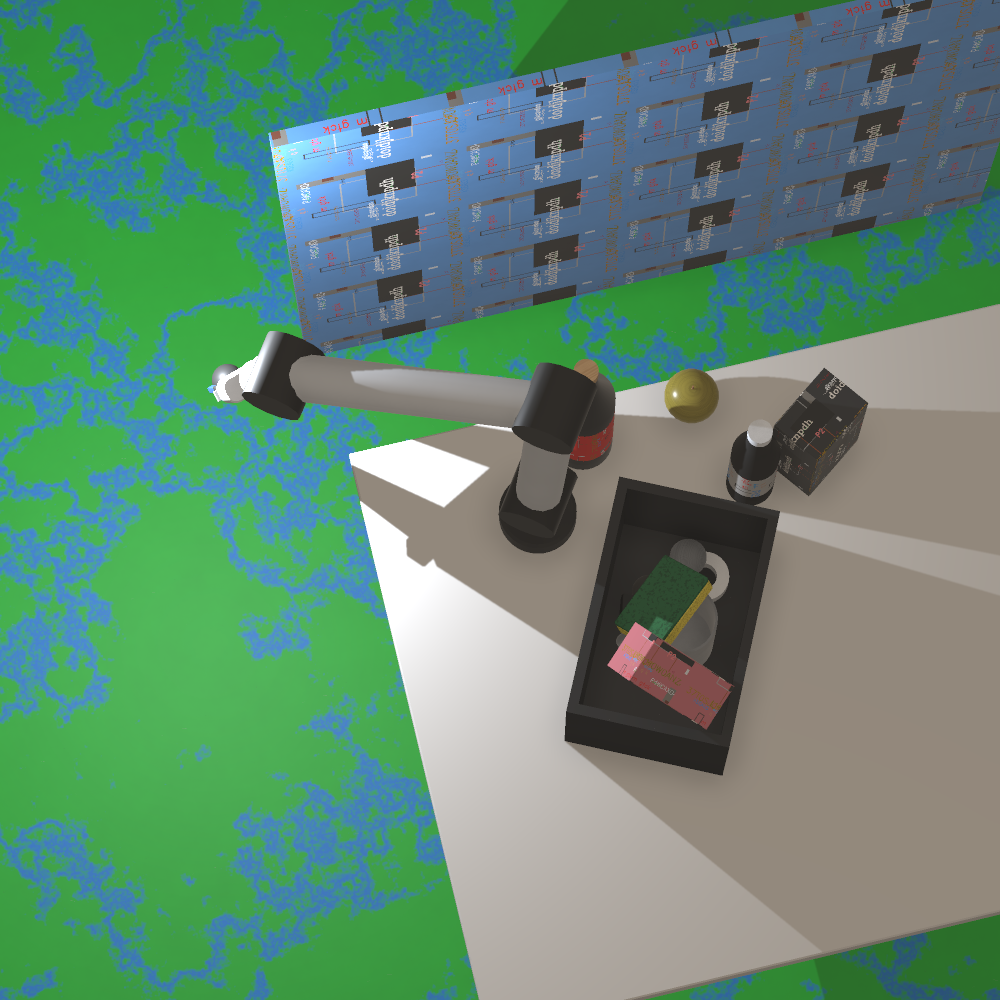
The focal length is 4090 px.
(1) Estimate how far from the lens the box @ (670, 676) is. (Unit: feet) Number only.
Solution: 16.0
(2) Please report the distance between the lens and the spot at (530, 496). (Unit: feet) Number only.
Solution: 16.3
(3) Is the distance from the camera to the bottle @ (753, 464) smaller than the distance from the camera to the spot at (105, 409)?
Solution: Yep.
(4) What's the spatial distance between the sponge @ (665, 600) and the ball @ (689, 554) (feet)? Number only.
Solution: 0.4
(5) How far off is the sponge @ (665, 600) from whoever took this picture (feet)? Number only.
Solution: 16.3
